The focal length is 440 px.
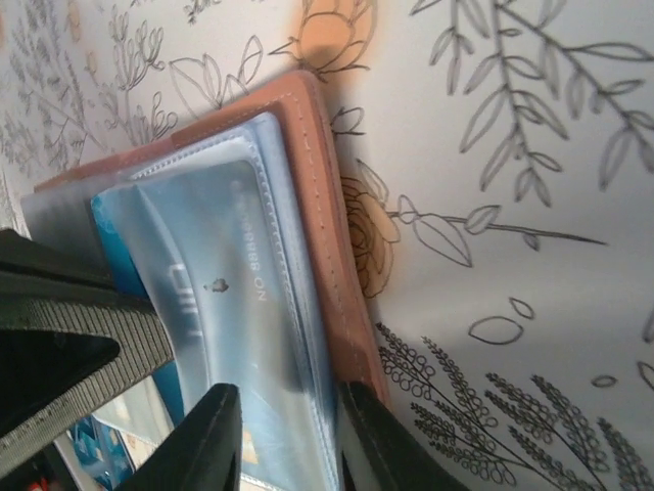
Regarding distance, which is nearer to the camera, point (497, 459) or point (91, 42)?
point (497, 459)

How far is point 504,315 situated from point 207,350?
0.240 feet

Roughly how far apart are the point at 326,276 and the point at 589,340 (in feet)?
0.147

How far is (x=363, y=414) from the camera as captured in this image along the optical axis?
0.248 feet

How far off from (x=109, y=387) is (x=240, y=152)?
7.7 centimetres

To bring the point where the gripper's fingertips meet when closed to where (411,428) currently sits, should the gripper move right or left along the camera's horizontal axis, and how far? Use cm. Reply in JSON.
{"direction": "right", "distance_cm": 2.4}

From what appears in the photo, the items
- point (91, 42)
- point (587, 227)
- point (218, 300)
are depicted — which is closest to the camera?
point (587, 227)

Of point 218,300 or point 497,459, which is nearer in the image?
point 497,459

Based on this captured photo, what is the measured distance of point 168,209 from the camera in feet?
0.346

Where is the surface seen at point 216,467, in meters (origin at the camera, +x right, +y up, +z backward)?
(-0.017, -0.035, -0.067)

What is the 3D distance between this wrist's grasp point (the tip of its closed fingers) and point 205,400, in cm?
2.3

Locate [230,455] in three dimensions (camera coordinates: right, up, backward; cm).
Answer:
(-1.8, -3.8, -7.8)

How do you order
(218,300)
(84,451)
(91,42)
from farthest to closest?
1. (84,451)
2. (91,42)
3. (218,300)

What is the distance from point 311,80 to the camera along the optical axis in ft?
0.280

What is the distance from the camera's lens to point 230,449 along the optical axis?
7.8 centimetres

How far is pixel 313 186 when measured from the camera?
8.6 cm

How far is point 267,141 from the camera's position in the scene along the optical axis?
85mm

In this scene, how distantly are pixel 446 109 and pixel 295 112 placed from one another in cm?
2.9

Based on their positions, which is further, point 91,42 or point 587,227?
point 91,42

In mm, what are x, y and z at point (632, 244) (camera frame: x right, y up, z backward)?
(38, 0, -59)

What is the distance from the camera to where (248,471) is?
0.118 meters

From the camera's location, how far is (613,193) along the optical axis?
5.9cm

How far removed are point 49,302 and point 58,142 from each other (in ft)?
0.408

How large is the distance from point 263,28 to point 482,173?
56mm

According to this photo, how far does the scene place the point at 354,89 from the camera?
0.081m

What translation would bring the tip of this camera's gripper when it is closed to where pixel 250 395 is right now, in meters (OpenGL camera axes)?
(-0.012, -0.002, -0.013)

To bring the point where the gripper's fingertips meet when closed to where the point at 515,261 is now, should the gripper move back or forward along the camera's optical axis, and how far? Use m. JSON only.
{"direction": "back", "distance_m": 0.026}
